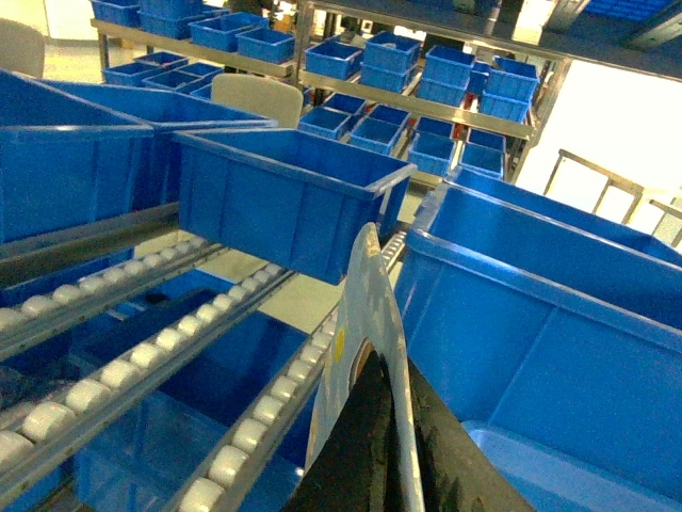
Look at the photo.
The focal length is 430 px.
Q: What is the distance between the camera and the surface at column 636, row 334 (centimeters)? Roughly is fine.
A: 35
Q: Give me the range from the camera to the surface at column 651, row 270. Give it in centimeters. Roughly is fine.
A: 64
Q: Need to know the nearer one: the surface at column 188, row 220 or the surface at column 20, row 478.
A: surface at column 20, row 478
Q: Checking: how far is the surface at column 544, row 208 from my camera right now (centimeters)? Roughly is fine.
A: 92
